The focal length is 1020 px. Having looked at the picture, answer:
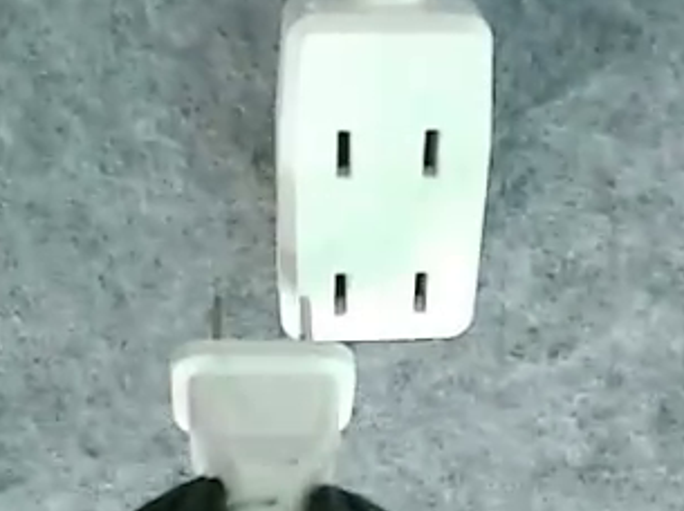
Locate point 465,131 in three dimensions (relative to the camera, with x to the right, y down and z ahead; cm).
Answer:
(1.9, -1.9, 15.5)

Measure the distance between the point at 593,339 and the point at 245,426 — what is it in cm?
8.8

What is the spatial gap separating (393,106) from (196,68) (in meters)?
0.039

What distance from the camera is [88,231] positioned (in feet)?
0.612

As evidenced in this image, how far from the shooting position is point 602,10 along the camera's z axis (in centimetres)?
16.8

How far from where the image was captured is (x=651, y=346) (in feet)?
0.636

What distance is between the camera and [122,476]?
0.209 m

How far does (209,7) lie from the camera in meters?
0.170

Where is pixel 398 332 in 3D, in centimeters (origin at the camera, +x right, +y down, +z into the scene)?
(0.9, 1.3, 16.9)

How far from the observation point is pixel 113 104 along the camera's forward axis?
177 millimetres

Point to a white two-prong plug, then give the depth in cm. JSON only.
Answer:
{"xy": [261, 411], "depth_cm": 13.1}

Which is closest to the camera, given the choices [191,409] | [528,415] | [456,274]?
[191,409]

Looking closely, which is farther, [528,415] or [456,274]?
[528,415]

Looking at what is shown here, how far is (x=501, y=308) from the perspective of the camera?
19.1 cm

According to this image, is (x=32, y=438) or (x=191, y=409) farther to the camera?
(x=32, y=438)

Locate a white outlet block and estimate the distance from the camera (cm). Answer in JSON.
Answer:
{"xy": [384, 162], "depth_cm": 15.7}

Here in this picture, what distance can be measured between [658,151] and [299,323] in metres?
0.069

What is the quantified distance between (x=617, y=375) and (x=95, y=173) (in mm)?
105

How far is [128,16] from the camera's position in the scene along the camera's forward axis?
171 mm
